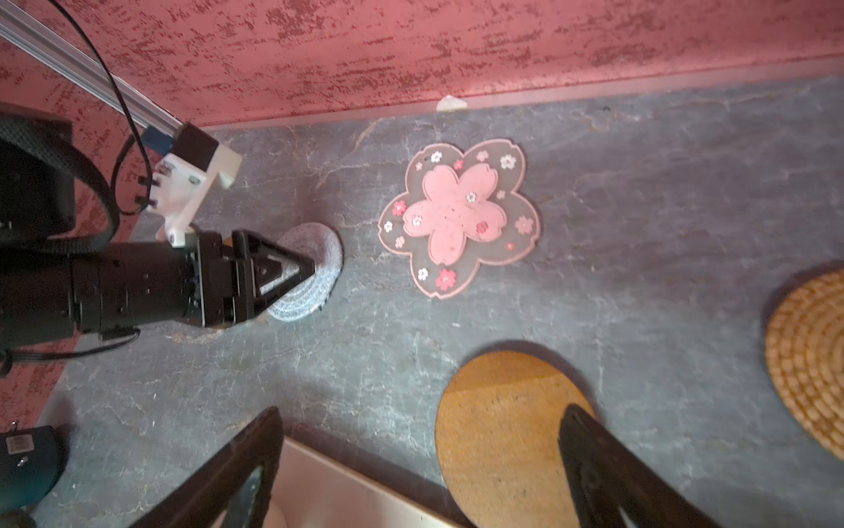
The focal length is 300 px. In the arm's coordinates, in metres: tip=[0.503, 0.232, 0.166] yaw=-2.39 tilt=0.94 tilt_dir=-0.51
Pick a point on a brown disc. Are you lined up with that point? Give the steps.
Brown disc: pixel (508, 397)
Going straight down, the gripper lands at: (490, 413)
Error right in the image ≈ 0.014 m
Error up in the image ≈ 0.010 m
Image right, in the arm's axes = (cos(yaw), sin(yaw)) = (cos(-2.39), sin(-2.39)) = (-0.731, -0.683)
Image up, in the arm's axes = (-sin(yaw), cos(yaw)) = (0.683, -0.731)
Move = error right · image right + error up · image up = 0.014 · (-0.731, -0.683) + 0.010 · (0.683, -0.731) = (-0.003, -0.017) m
Target = tip + move = (0.503, 0.232) + (-0.003, -0.017) = (0.500, 0.215) m
Length of the move = √((-0.003)² + (-0.017)²) = 0.017 m
Lined up (within 0.02 m)? 0.017 < 0.02, so yes
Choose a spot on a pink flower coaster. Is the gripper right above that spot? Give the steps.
Pink flower coaster: pixel (461, 221)
Going straight down, the gripper lands at: (490, 413)
Error right in the image ≈ -0.014 m
Error up in the image ≈ 0.151 m
Image right, in the arm's axes = (cos(yaw), sin(yaw)) = (cos(-2.39), sin(-2.39)) = (-0.731, -0.683)
Image up, in the arm's axes = (-sin(yaw), cos(yaw)) = (0.683, -0.731)
Move = error right · image right + error up · image up = -0.014 · (-0.731, -0.683) + 0.151 · (0.683, -0.731) = (0.113, -0.101) m
Target = tip + move = (0.503, 0.232) + (0.113, -0.101) = (0.616, 0.131) m
Length of the move = √(0.113² + (-0.101)²) = 0.152 m
Lined up (within 0.02 m)? 0.152 ≥ 0.02, so no
